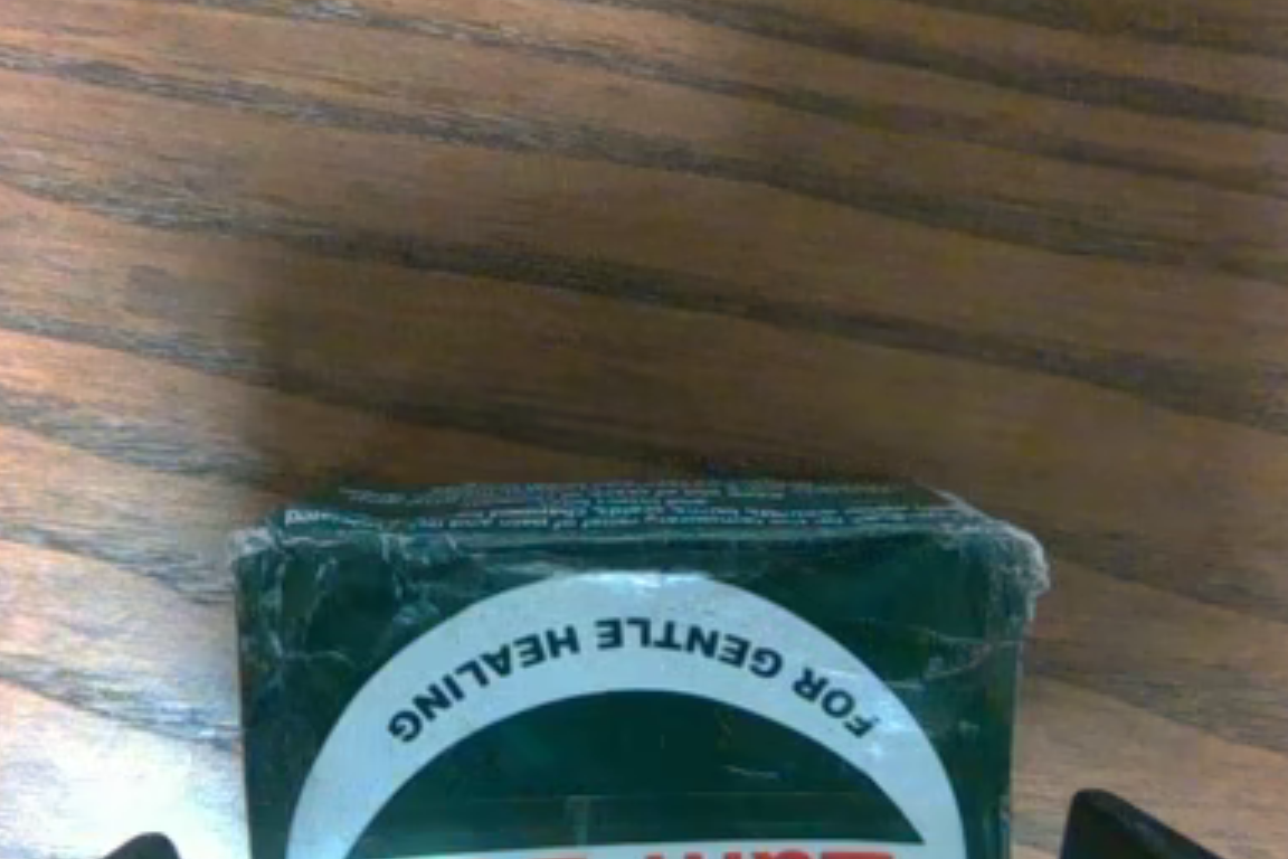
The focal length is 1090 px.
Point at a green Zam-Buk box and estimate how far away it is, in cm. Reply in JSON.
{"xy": [632, 702], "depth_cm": 8.5}
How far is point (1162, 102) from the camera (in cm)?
10.4
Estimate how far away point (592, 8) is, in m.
0.102
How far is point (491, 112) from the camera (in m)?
0.103
